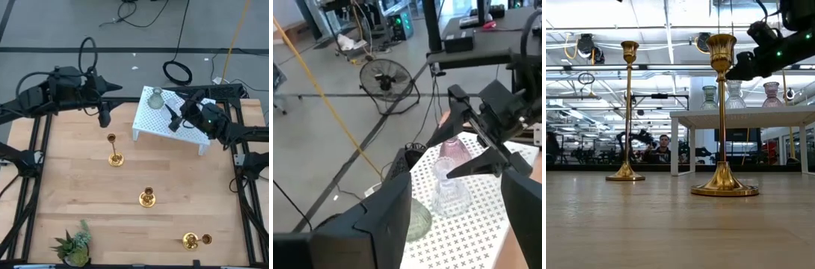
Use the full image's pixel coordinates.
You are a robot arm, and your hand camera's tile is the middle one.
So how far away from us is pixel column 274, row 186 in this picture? 217.1 centimetres
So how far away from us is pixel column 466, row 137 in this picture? 56.7 centimetres
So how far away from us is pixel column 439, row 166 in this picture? 40.9 centimetres
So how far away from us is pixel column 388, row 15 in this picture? 454.1 centimetres
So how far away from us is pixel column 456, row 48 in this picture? 93.8 centimetres
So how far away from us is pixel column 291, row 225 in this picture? 176.7 centimetres
